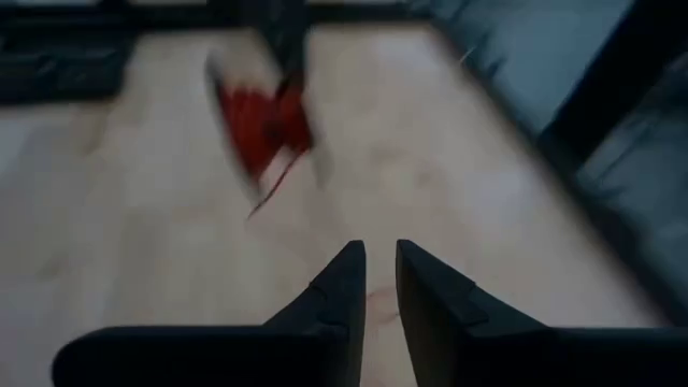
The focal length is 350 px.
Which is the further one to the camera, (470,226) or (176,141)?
(176,141)

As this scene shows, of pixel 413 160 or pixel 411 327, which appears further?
pixel 413 160

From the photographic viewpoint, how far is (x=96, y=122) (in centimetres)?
42.5

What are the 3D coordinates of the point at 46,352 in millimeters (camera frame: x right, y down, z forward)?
(-226, 118, 260)

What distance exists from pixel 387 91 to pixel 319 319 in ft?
1.618

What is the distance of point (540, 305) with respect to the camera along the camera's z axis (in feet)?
1.043

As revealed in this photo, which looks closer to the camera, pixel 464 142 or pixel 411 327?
pixel 411 327

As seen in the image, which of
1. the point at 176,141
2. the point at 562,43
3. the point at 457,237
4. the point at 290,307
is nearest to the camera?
the point at 290,307

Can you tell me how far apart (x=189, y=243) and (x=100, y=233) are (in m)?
0.085

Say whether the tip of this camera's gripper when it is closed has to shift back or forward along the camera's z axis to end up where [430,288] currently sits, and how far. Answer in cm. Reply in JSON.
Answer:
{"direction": "back", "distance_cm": 3.6}

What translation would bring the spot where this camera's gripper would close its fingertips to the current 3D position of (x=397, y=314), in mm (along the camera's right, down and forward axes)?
(33, 85, 193)

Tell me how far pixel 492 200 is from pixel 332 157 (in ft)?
0.628

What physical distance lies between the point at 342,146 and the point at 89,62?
1.198 feet

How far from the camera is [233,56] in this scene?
1.787ft

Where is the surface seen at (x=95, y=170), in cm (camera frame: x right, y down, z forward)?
(-27.4, -2.7, 37.6)

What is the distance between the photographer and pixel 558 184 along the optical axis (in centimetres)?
41.0

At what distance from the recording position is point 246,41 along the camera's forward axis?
57.9 cm

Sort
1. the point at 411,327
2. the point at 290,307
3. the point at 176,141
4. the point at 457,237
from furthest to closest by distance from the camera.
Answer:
the point at 176,141 > the point at 457,237 > the point at 411,327 > the point at 290,307

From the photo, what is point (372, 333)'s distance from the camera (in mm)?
290

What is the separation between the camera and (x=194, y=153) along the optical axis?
40.5 cm

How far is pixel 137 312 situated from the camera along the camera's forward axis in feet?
0.933

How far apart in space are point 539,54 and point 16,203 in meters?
2.796

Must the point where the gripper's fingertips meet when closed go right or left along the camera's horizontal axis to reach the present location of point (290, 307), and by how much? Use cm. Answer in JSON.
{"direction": "left", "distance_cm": 2.1}

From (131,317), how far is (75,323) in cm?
4.1

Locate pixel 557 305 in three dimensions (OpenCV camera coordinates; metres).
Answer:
(0.194, 0.102, 0.319)

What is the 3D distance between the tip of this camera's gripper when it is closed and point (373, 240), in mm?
242

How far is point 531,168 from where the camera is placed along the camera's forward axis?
43.7 cm
